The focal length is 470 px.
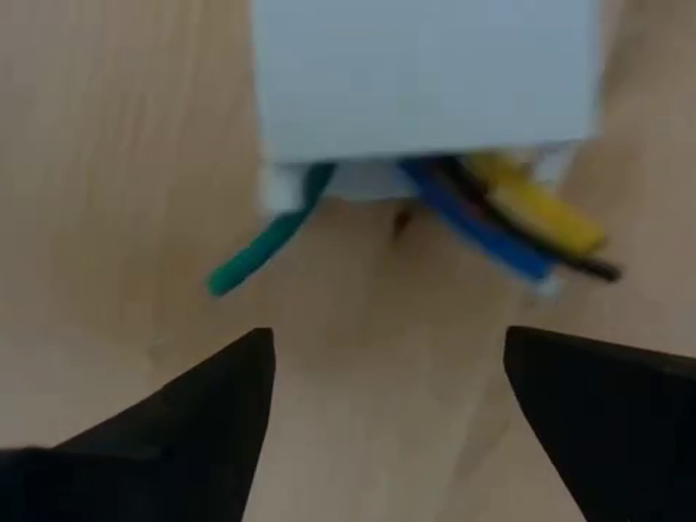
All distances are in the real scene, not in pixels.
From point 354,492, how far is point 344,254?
0.066 meters

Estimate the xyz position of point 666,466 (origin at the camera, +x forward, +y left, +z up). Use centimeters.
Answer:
(6.6, -4.5, -2.9)

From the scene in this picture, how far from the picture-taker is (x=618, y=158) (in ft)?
0.426

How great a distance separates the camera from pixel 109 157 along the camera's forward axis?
4.43 inches

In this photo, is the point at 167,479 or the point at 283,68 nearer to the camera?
the point at 167,479

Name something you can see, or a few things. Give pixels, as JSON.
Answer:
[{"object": "cables", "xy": [502, 218]}]

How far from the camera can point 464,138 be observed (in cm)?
8.1

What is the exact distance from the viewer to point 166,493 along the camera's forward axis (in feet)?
0.179

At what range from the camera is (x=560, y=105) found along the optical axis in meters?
0.080

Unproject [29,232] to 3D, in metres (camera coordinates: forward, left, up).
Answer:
(0.112, 0.076, 0.007)

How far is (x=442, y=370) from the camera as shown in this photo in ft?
0.422

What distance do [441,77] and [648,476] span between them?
7.1 centimetres

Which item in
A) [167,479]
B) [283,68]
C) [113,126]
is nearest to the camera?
[167,479]

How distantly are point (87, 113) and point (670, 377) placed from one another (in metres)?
0.127

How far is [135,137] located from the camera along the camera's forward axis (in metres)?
0.113

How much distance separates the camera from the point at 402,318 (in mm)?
126

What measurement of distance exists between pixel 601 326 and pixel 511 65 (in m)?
0.088
